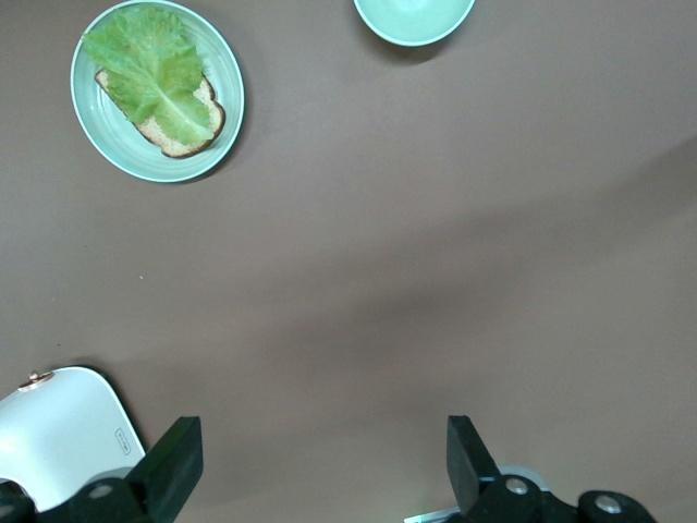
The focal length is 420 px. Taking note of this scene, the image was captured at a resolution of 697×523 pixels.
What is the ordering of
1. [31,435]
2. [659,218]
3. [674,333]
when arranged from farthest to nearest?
[674,333], [659,218], [31,435]

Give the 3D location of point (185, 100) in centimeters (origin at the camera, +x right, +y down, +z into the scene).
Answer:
(-19.2, -19.0, 48.3)

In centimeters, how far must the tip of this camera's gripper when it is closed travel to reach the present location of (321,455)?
51.2

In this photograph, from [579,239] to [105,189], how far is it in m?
0.618

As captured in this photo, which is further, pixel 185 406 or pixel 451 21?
pixel 185 406

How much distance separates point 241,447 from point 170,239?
321 millimetres

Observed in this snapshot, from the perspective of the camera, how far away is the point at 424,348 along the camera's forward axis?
1.921 feet

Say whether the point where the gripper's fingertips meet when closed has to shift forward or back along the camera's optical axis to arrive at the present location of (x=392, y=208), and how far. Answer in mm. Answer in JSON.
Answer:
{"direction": "forward", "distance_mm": 377}

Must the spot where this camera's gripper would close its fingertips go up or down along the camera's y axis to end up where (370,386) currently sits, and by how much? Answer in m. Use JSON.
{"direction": "down", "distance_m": 0.109}

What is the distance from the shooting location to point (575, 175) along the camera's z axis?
53.2 centimetres

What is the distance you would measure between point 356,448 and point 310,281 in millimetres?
263

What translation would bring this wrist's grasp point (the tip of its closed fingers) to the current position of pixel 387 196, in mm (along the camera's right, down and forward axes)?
(55, -150, 374)

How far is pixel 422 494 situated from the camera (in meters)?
0.641

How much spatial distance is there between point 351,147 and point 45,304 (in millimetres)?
466

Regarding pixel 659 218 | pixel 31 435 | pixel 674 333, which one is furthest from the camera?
pixel 674 333

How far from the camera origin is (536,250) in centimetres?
55.4

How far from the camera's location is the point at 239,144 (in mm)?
523

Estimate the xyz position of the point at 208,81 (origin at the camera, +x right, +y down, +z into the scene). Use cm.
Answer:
(-17.1, -22.0, 49.9)

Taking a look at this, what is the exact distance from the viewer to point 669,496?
64.0 centimetres

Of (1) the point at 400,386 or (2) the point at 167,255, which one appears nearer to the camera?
(2) the point at 167,255

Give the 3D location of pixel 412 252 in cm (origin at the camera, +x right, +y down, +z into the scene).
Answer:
(7.9, -1.8, 55.5)

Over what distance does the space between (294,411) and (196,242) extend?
0.275 meters

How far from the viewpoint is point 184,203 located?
0.540m

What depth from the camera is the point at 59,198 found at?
0.538m

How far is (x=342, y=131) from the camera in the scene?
52.0cm

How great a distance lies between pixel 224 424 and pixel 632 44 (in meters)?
0.726

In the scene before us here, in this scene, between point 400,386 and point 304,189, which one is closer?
point 304,189
